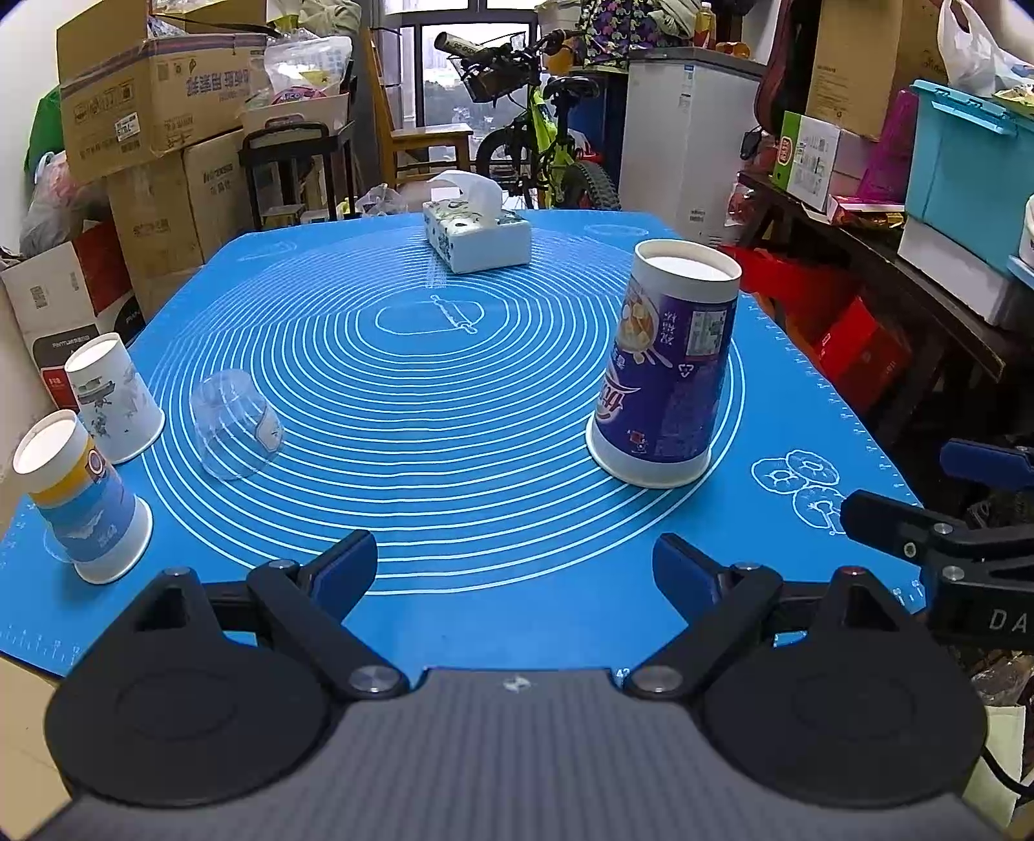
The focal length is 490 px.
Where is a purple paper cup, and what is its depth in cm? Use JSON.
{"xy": [665, 369], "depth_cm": 22.8}
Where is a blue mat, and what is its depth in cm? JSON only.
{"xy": [452, 402], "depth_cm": 32.5}
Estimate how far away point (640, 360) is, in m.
0.23
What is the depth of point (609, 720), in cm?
5.1
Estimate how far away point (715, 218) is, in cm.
135.6
